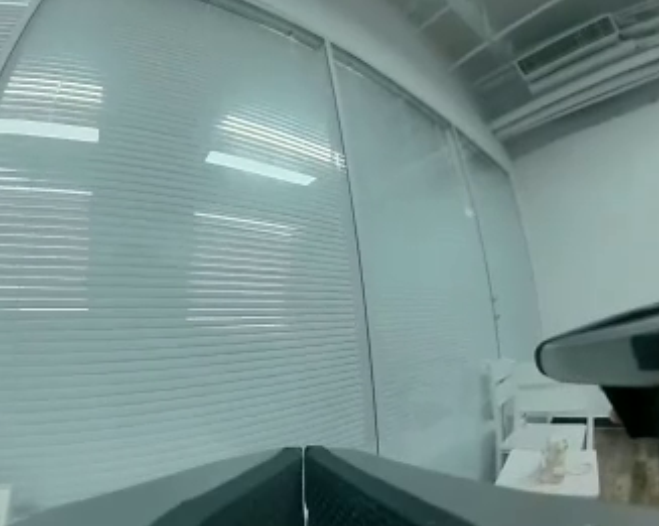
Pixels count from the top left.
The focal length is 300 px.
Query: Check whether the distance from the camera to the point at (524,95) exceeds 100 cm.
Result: yep
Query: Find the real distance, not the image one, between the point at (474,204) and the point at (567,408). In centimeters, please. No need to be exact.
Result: approx. 126 cm
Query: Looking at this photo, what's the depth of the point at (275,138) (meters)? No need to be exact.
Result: approx. 0.94 m
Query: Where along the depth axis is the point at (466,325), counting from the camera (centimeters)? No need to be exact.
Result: approx. 140 cm
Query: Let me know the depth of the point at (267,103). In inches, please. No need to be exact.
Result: approx. 38 in
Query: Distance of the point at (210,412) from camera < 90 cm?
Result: yep
